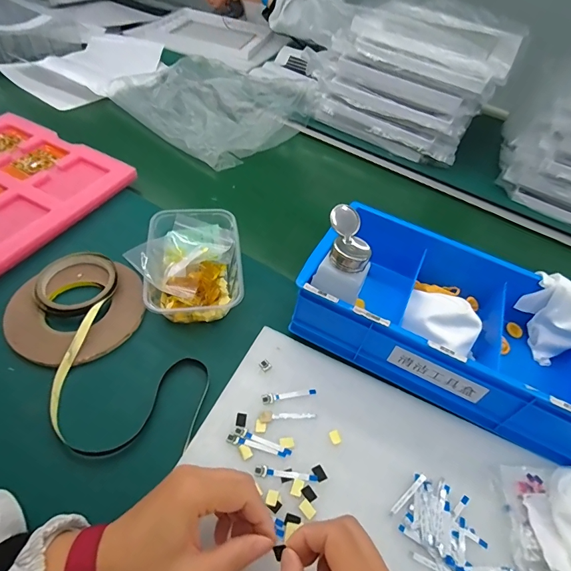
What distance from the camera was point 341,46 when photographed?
2.425ft

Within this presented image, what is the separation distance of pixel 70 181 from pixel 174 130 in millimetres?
226

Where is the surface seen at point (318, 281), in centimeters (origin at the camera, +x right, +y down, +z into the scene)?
(3.5, -0.5, 40.2)

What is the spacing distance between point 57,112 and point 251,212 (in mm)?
482

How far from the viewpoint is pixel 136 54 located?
1038 mm

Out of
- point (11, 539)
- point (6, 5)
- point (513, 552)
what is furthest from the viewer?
point (6, 5)

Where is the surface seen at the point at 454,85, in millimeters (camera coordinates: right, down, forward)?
(305, -360, 675)

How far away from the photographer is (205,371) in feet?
1.388

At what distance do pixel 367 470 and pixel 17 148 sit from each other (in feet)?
2.322

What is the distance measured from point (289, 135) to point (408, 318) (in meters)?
0.502

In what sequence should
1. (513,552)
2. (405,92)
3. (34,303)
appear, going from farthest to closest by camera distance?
1. (405,92)
2. (34,303)
3. (513,552)

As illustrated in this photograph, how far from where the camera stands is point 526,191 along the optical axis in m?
0.724

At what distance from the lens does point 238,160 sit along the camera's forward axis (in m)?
0.713

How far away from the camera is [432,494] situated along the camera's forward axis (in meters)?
0.357

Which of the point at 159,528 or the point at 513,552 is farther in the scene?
the point at 513,552

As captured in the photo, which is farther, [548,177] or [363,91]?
[363,91]

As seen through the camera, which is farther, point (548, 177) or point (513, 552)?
point (548, 177)

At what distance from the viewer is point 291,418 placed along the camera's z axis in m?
0.393

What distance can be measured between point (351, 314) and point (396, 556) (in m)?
0.218

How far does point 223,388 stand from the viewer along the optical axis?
409mm

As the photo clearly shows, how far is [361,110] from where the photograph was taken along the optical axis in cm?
76.8

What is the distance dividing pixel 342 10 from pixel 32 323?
2.471 feet

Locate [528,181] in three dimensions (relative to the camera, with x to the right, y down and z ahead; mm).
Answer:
(453, -195, 700)
